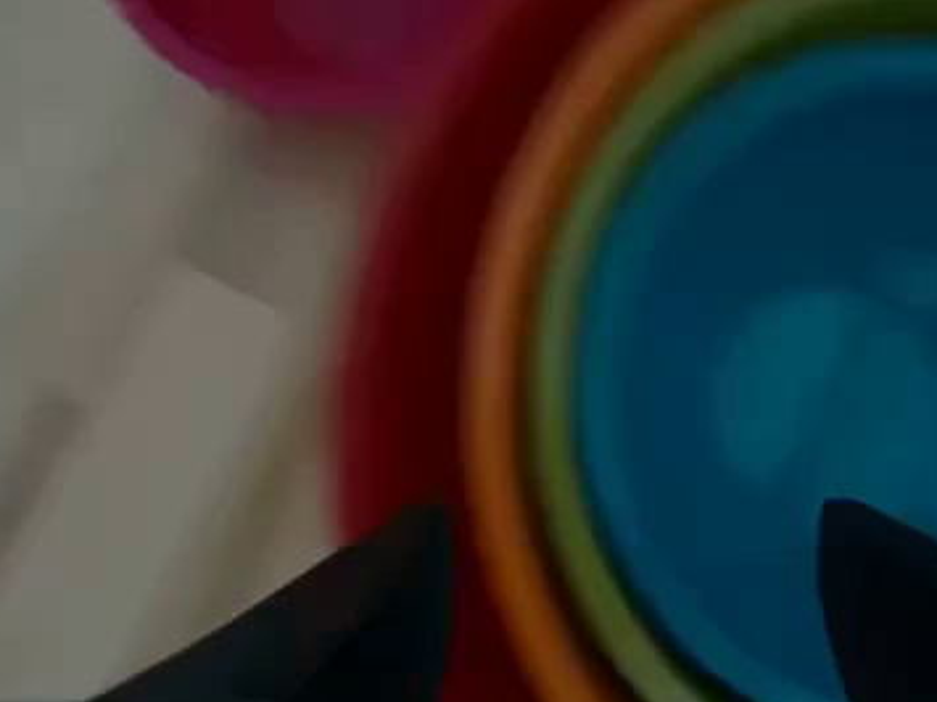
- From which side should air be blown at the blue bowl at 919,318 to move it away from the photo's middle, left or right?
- left
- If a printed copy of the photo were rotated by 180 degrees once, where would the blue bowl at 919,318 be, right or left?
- left
